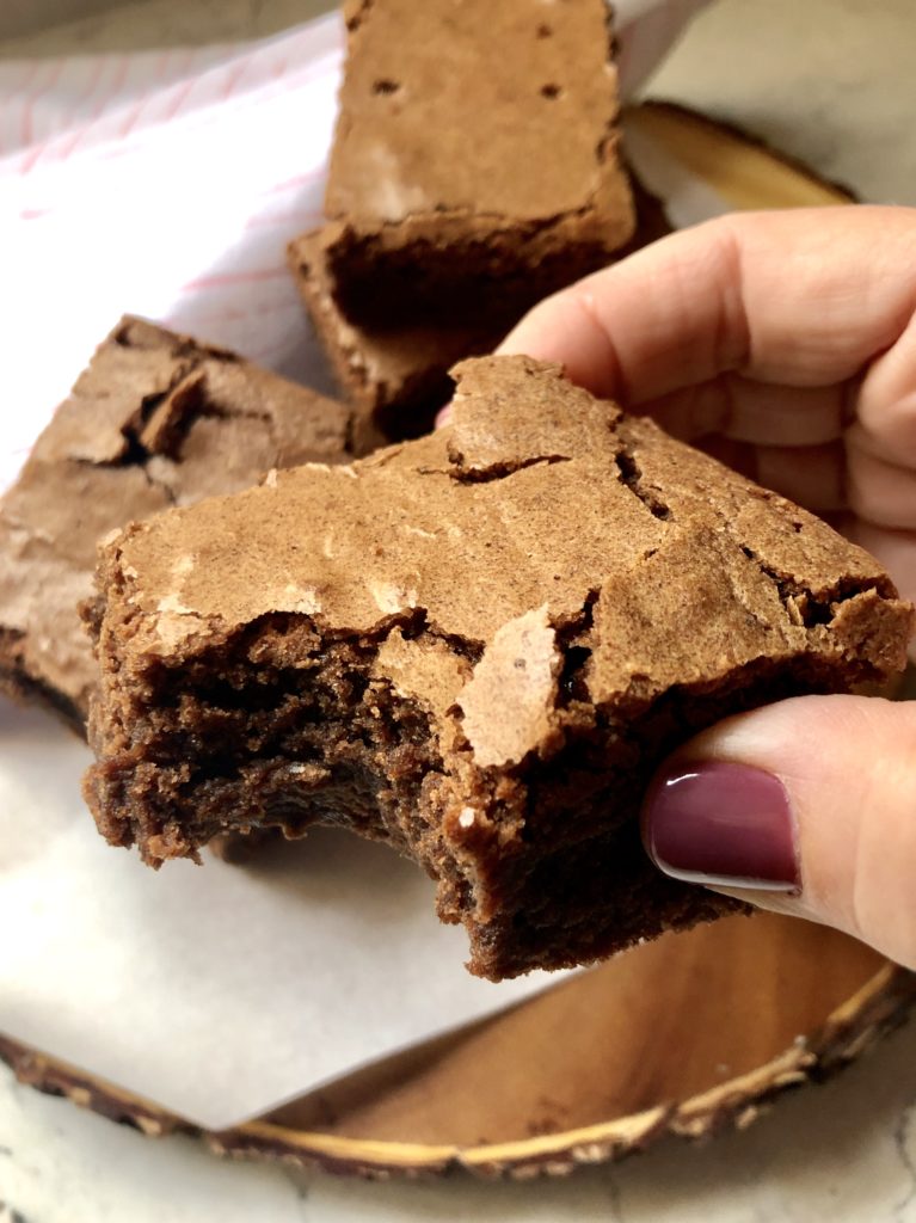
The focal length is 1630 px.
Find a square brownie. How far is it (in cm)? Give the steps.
Position in the image: (471, 657)
Endpoints: (92, 712), (899, 602)
Size in the image = √((899 − 92)² + (712 − 602)²) = 814 px
Actual size ≈ 7.0 cm
Distance = focal length × actual size / size in the image = 1630 × 7.0 / 814 = 14.0 cm
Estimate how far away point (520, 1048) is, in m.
0.187
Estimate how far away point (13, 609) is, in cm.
18.9
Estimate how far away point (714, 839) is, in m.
0.137
